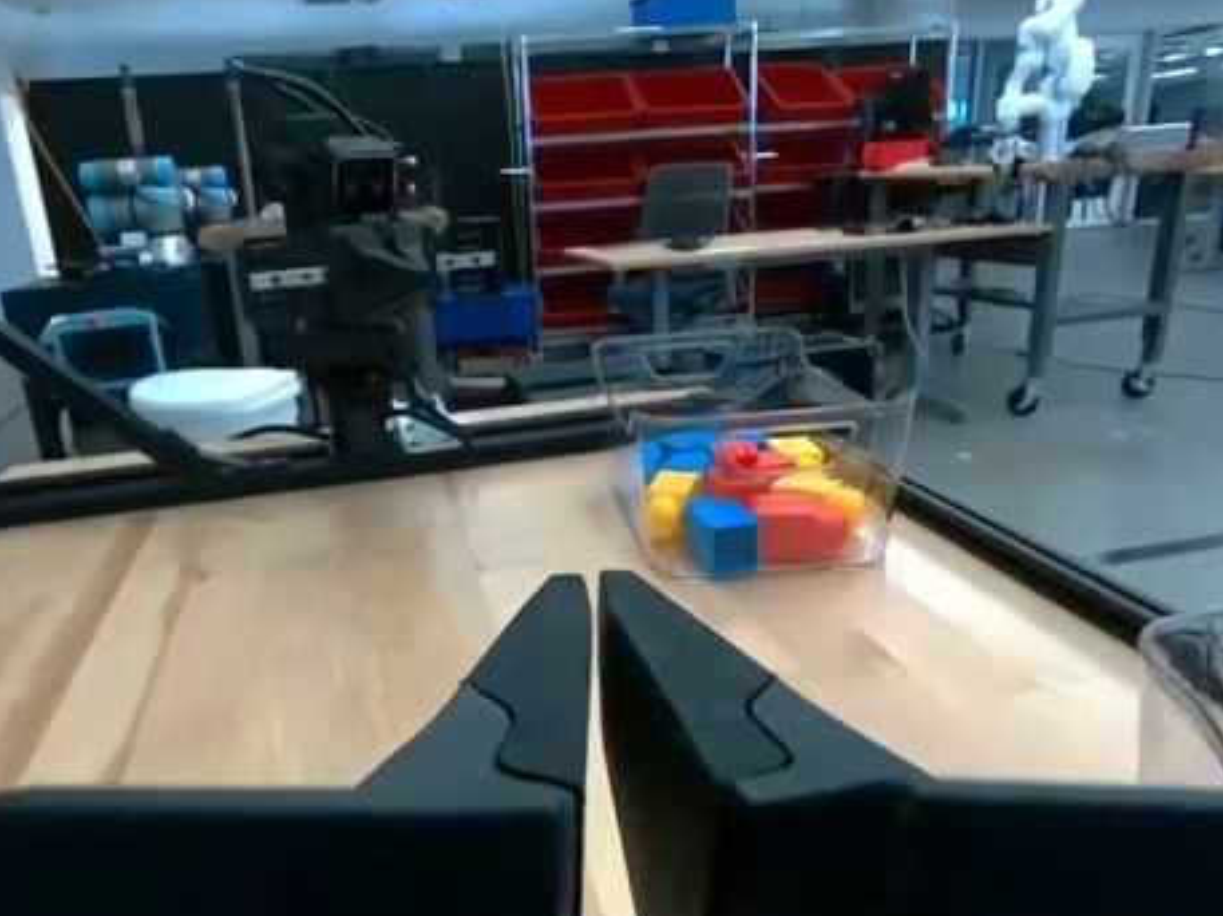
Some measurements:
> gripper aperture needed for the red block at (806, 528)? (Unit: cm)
Approximately 5.7 centimetres.
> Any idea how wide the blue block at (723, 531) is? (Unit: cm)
Approximately 4.5 centimetres.
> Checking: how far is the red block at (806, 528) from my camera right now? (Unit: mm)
Approximately 534 millimetres.
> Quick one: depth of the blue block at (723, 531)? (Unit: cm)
Approximately 52.5 centimetres.
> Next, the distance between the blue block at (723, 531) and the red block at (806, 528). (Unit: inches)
Approximately 2.1 inches.
